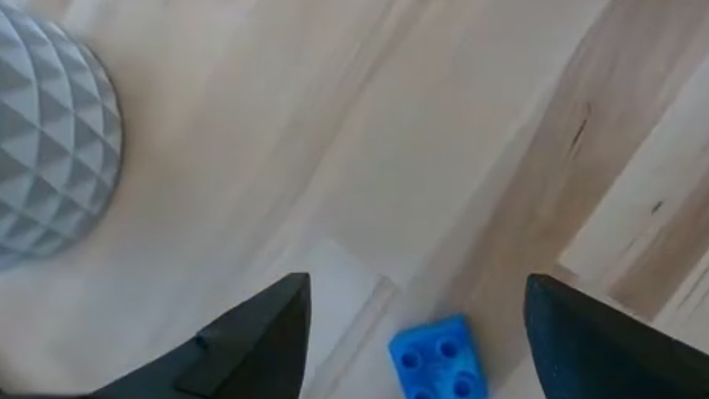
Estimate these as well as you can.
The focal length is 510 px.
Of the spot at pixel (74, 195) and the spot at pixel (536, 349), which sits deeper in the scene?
the spot at pixel (74, 195)
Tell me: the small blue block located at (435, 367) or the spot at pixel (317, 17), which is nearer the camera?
the small blue block located at (435, 367)
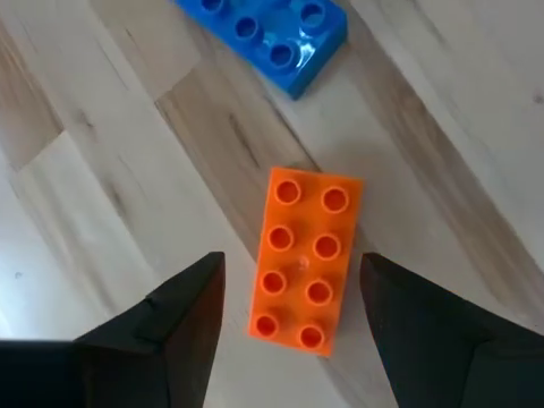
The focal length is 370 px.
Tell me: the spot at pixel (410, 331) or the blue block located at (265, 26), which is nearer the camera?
the spot at pixel (410, 331)
